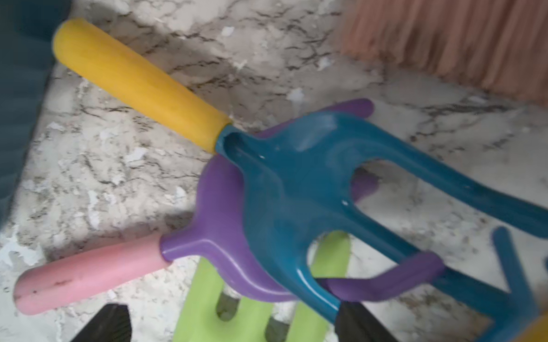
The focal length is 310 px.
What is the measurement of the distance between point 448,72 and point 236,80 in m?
0.090

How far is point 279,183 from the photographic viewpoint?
12.7 cm

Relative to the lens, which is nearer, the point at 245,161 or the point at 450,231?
the point at 245,161

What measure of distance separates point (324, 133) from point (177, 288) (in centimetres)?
11.9

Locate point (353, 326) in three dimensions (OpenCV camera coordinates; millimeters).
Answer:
(20, 39, 93)

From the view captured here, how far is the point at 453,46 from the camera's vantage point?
0.437 feet

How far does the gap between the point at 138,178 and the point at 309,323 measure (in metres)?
0.113

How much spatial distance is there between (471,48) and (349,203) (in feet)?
0.246

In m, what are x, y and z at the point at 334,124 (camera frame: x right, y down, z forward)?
(0.022, -0.017, 0.127)

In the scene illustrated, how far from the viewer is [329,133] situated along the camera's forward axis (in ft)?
0.415

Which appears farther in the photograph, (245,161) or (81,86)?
(81,86)

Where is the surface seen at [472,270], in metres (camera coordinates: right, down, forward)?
(0.085, 0.040, 0.157)

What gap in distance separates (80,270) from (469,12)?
213mm

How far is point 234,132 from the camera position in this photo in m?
0.130

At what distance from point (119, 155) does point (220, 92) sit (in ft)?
0.227

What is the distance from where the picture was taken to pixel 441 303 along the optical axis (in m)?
0.161

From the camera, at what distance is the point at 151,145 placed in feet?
0.543

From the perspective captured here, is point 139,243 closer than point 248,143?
No

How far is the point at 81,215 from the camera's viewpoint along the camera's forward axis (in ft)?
0.583

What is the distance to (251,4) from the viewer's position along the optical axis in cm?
14.8

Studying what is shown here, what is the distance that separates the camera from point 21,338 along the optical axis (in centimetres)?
19.8
